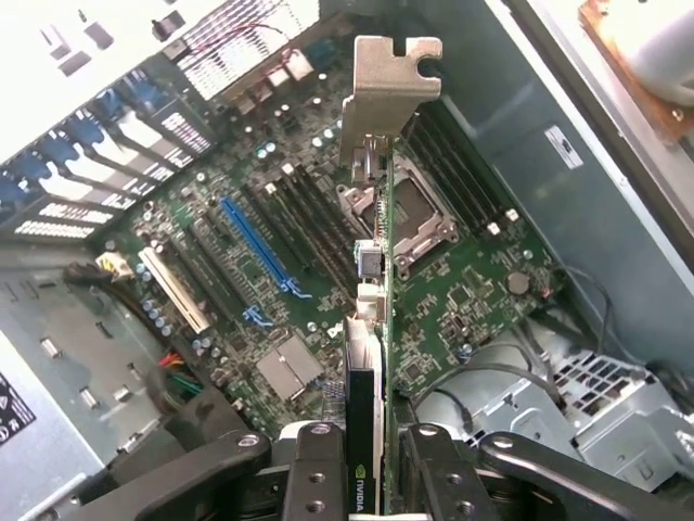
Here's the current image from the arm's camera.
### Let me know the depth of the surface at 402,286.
38 centimeters

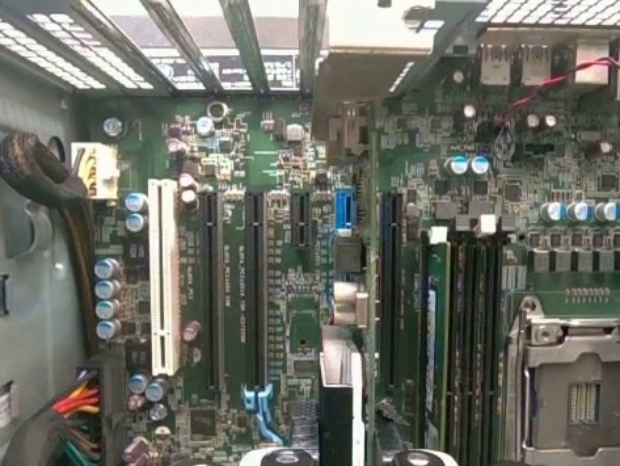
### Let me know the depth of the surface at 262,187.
24 centimeters

